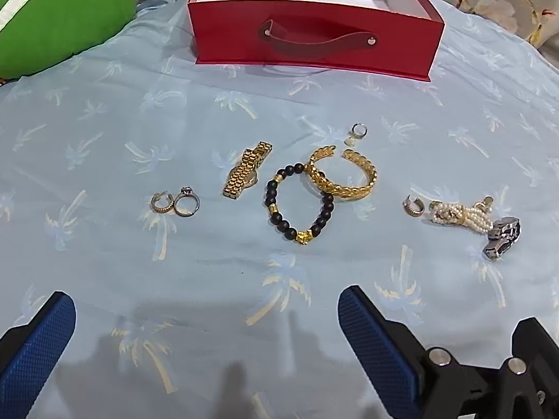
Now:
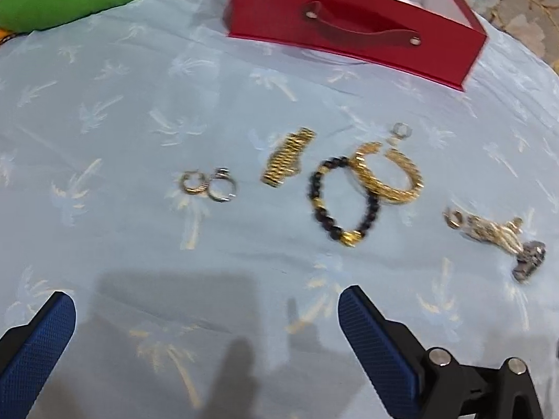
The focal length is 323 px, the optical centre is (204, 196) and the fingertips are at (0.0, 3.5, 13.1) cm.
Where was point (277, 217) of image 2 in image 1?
[235, 225]
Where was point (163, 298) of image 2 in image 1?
[139, 302]
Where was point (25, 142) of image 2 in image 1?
[21, 182]
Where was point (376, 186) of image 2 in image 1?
[328, 187]
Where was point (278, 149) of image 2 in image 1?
[237, 164]
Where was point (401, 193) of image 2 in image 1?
[354, 190]
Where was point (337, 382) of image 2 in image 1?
[294, 365]
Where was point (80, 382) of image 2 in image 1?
[71, 380]
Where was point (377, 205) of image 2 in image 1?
[332, 204]
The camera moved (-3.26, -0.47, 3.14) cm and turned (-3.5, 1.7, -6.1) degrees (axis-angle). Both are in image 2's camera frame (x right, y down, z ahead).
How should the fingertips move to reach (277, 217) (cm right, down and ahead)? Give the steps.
In image 1: (235, 225)
Lens distortion: small
Without the rotation = (235, 225) rotated by (3.5, -1.7, 6.1) degrees = (223, 208)
Parallax in x = 223 - 277 = -54 px
Pixels from centre = 223 - 204 = 19 px
Depth = (focal length * move right - pixels from centre * move ahead) / parallax = (323 * (-3.26) - 19 * 3.14) / (-54) = (-1052.98 - 59.66) / (-54) = -1112.64 / (-54) = 20.6 cm
Right of the camera: about 4.8 cm
Down from the camera: about 1.4 cm
Offset = (right, down, depth) - fingertips = (4.8, 1.4, 20.6) - (0.0, 3.5, 13.1) = (4.8, -2.1, 7.5) cm
Between the fingers? no
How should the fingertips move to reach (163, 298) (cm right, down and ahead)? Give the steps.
In image 1: (139, 302)
Lens distortion: small
Without the rotation = (139, 302) rotated by (3.5, -1.7, 6.1) degrees = (120, 273)
Parallax in x = 120 - 163 = -43 px
Pixels from centre = 120 - 204 = -84 px
Depth = (focal length * move right - pixels from centre * move ahead) / parallax = (323 * (-3.26) - (-84) * 3.14) / (-43) = (-1052.98 - (-263.76)) / (-43) = -789.22 / (-43) = 18.4 cm
Right of the camera: about -2.4 cm
Down from the camera: about 6.0 cm
Offset = (right, down, depth) - fingertips = (-2.4, 6.0, 18.4) - (0.0, 3.5, 13.1) = (-2.4, 2.5, 5.3) cm
Between the fingers? no
